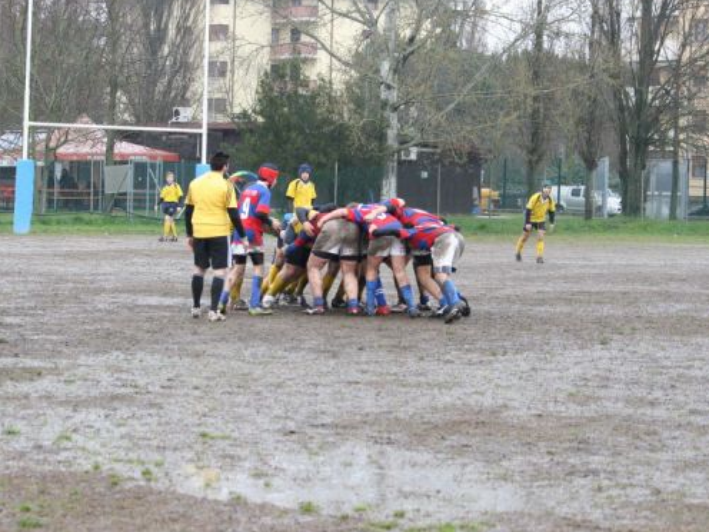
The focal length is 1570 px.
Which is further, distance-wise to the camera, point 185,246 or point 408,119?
point 408,119

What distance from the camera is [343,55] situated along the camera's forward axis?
2213 inches

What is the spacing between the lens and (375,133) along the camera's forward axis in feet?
171

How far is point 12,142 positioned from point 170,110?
7.03 meters

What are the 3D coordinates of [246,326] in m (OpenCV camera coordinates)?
(-1.26, 0.71, 18.25)

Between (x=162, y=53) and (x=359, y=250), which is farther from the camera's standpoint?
(x=162, y=53)

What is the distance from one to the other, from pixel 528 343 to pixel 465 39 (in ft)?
126

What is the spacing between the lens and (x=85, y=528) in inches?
301

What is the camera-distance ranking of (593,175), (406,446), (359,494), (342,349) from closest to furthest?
1. (359,494)
2. (406,446)
3. (342,349)
4. (593,175)

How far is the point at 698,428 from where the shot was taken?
11232mm

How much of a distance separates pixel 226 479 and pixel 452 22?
135 feet

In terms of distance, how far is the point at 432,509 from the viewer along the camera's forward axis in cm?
835

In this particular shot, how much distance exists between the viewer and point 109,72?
57.7 m

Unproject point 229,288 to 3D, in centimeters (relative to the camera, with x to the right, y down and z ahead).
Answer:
(-157, 28, 1962)

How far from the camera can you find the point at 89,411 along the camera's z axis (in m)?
11.4

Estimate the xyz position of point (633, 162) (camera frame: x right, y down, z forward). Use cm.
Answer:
(1125, -417, 6325)

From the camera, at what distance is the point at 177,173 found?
60.5m

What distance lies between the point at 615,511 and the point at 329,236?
11370mm

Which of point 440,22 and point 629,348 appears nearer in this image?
point 629,348

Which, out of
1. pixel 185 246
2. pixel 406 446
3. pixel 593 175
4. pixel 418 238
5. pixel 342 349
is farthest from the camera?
pixel 593 175

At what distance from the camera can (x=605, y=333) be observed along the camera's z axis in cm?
1810

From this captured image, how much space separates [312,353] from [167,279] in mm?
10826

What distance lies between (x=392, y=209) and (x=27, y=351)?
5719mm
